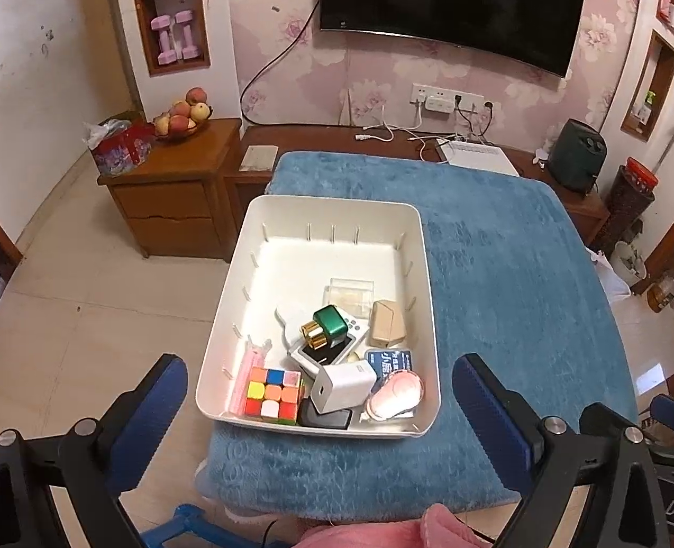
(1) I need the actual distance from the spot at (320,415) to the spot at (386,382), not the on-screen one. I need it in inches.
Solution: Approximately 3.3 in.
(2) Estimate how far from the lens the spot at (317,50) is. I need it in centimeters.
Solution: Approximately 108.3 cm.
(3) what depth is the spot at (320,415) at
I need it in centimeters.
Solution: Approximately 34.3 cm.
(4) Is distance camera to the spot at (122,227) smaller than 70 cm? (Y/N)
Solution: N.
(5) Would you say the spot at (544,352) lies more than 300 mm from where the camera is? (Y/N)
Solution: Y.
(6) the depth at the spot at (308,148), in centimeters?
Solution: Approximately 125.0 cm.
